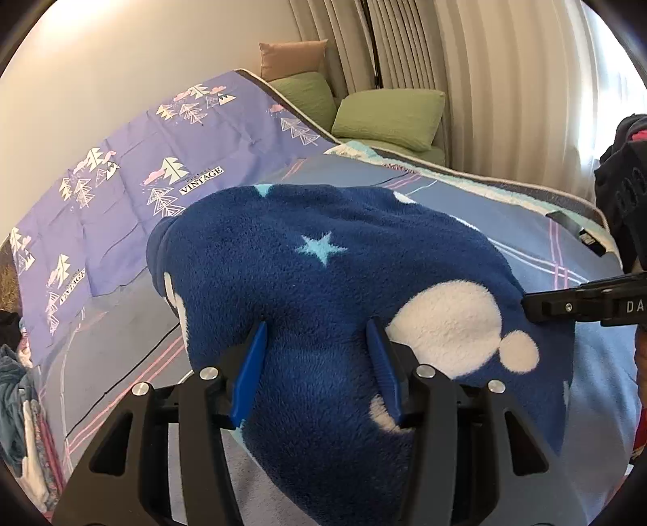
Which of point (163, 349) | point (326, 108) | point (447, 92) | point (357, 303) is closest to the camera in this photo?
point (357, 303)

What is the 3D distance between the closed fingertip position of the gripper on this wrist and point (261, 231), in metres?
0.067

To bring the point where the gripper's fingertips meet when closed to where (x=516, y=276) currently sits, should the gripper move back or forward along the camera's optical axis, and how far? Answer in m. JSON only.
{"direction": "forward", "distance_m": 0.072}

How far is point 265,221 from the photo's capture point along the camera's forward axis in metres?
0.154

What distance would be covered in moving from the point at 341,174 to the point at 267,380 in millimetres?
528

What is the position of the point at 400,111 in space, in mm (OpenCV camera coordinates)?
(323, -617, 842)

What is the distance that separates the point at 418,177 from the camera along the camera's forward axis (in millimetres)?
525

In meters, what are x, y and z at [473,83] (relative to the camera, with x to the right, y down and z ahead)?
(0.647, -0.766, 0.703)

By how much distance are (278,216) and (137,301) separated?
0.329 m

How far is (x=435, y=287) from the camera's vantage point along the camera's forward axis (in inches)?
4.85

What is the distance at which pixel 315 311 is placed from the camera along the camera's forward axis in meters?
0.116

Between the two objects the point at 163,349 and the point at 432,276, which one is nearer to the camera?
the point at 432,276

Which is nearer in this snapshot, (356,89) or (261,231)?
(261,231)

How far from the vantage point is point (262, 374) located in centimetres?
9.9

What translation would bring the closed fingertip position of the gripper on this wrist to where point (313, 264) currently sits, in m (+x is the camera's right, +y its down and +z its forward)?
(-0.004, -0.035, 0.003)

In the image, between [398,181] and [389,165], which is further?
[389,165]

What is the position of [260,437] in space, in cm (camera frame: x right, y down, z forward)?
(-2.6, 7.4, 8.6)

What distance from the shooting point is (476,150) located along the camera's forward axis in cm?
90.1

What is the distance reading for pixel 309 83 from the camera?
107.2 centimetres

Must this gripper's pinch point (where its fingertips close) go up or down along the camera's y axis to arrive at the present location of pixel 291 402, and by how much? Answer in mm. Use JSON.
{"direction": "down", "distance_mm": 21}

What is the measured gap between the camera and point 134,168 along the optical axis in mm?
708

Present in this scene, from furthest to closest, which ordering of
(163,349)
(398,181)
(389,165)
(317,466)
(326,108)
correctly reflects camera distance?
(326,108) → (389,165) → (398,181) → (163,349) → (317,466)

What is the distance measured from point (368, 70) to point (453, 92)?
48.7 centimetres

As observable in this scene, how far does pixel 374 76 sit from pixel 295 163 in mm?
821

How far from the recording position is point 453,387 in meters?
0.064

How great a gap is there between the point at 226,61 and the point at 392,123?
951mm

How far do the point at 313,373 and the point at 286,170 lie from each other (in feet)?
2.334
